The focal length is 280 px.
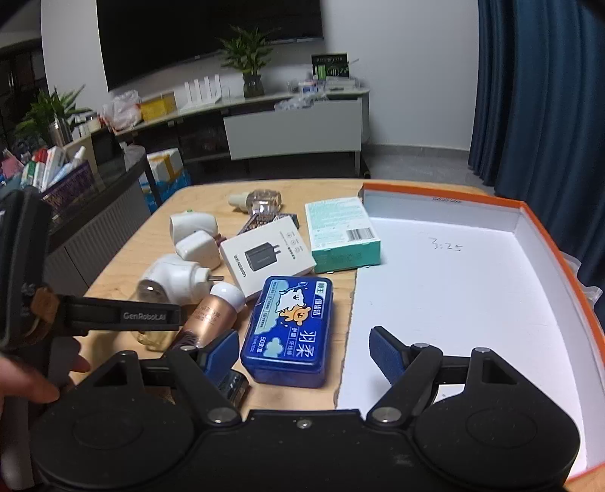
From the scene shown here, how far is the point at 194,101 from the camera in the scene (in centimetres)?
135.6

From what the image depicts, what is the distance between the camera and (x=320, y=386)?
0.18 metres

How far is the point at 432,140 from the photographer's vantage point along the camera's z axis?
1.49 meters

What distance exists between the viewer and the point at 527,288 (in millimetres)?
232

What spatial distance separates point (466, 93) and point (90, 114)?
229.5 centimetres

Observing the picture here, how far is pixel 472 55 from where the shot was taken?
104.6 cm

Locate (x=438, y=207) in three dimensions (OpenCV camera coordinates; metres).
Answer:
(0.168, -0.074, 0.322)

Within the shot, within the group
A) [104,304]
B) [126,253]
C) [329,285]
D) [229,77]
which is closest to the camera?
[104,304]

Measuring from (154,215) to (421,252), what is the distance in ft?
1.38

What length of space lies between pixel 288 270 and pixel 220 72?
62.01 inches

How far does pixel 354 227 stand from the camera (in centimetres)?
28.3

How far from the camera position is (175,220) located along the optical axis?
0.30m

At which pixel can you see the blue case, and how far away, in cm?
(289, 329), 18.7 cm

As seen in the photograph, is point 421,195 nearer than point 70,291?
Yes

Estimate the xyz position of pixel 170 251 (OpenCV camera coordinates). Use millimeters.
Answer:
(-178, -19, 344)

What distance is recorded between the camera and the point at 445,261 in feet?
0.92

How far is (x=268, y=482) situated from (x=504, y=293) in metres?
0.29

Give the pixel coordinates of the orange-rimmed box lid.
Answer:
[548,242]

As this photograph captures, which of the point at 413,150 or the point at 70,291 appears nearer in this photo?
the point at 70,291
